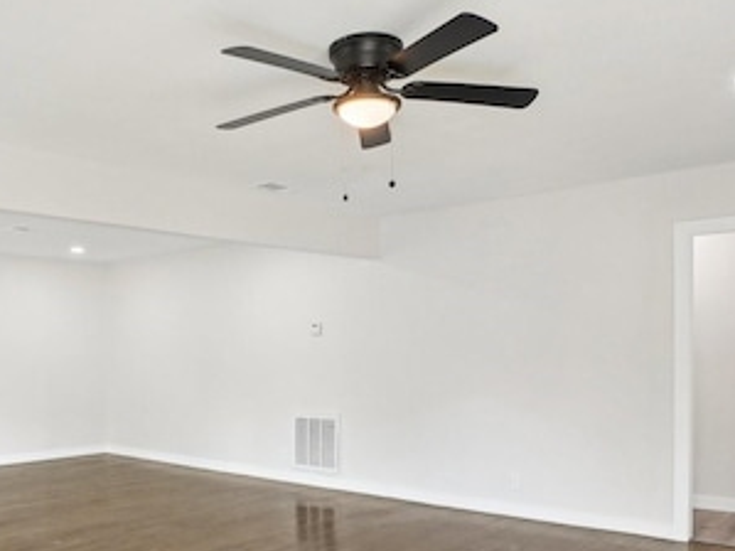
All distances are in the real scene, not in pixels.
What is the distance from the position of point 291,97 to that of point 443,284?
3.31m

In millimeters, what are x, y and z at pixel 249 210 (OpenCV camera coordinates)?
(-979, -518, 5764)

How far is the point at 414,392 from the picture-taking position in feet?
22.3

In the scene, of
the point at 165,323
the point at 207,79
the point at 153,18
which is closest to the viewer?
the point at 153,18

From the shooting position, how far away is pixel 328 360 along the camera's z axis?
24.4 ft

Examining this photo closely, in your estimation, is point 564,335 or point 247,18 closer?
point 247,18

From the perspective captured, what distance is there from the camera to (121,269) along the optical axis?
31.2 feet

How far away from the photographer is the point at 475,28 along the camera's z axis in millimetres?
2569

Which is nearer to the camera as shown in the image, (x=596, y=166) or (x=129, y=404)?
(x=596, y=166)

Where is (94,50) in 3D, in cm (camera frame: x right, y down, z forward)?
(-121, -98, 307)

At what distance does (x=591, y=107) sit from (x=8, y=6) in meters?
2.98

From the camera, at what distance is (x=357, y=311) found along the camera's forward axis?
23.9ft

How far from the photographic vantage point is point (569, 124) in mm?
4480

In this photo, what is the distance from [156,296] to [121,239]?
167 centimetres

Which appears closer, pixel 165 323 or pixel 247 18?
pixel 247 18

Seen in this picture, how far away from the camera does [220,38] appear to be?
302 cm

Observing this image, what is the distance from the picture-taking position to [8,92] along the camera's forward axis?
3.45 m

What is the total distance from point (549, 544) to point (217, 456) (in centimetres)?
425

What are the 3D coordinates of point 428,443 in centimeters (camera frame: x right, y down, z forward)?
(54, 158, 667)

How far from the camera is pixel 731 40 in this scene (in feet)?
11.3

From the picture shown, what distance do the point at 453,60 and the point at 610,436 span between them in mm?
3603

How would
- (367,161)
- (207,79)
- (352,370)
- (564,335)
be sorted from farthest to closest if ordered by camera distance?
(352,370)
(564,335)
(367,161)
(207,79)

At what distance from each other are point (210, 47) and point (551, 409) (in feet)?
13.9
